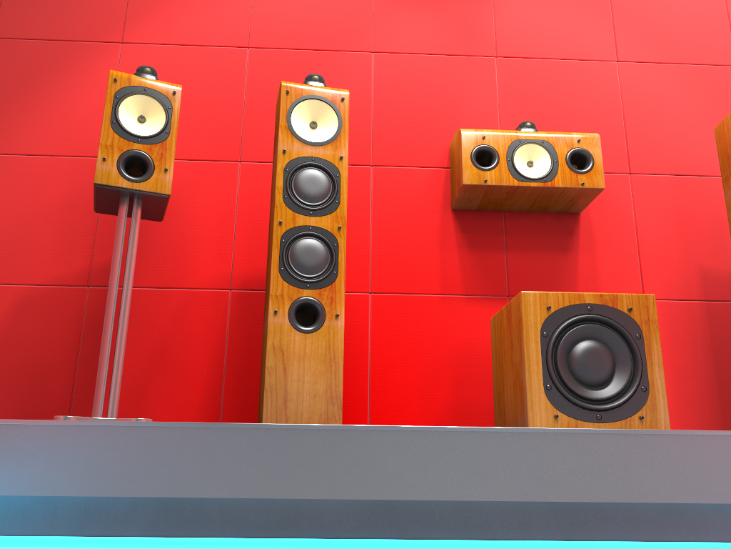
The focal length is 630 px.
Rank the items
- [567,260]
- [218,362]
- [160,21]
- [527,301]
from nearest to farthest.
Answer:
[527,301] < [218,362] < [567,260] < [160,21]

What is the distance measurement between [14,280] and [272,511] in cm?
136

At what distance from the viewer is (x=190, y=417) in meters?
2.13

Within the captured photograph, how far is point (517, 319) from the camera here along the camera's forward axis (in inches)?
66.5

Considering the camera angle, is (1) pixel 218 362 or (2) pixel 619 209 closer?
(1) pixel 218 362

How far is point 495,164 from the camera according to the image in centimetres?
218

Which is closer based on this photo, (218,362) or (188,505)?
(188,505)

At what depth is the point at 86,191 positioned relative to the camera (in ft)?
7.66

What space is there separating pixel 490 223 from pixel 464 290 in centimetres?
28

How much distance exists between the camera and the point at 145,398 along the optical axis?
7.02 feet

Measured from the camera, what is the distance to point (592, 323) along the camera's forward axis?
165 cm

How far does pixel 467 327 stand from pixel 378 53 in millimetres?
1155

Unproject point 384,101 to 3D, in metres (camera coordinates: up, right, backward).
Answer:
(0.68, 0.07, -2.49)

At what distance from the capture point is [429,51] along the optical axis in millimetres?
2563

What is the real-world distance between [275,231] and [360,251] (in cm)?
63

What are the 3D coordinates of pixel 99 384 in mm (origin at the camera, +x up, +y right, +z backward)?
(-286, -693, -1650)

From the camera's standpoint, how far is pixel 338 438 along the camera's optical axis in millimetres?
1367

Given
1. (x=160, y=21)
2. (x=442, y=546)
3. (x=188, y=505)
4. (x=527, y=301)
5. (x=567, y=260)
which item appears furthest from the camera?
(x=160, y=21)

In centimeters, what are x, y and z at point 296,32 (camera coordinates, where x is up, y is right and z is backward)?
(98, -28, -256)

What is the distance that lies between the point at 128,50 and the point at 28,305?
1063 millimetres

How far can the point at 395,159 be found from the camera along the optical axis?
242 cm

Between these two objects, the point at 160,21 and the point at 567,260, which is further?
the point at 160,21

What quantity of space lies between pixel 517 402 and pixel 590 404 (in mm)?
180
